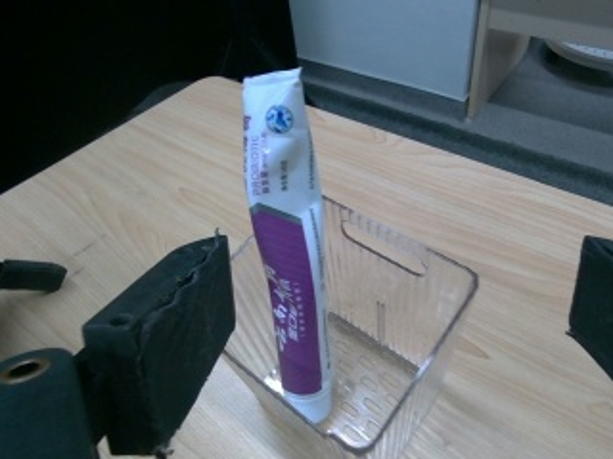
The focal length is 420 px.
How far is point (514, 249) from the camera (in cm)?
33.9
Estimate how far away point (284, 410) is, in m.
0.20
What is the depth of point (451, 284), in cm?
19.9
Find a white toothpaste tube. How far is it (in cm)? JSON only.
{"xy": [284, 196], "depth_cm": 20.6}
